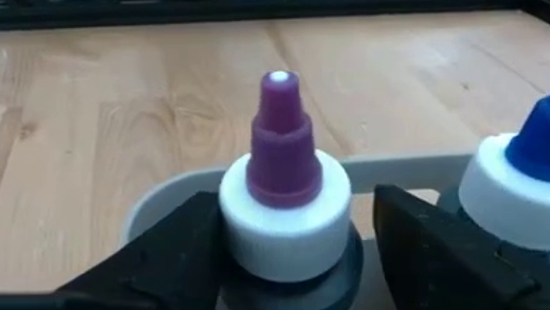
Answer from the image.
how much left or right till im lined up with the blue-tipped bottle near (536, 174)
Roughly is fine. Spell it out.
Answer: right: two inches
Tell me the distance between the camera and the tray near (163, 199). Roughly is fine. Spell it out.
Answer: five inches
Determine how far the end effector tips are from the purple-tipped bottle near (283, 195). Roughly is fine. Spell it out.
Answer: one inch
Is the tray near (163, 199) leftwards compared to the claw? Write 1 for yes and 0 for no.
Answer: 1
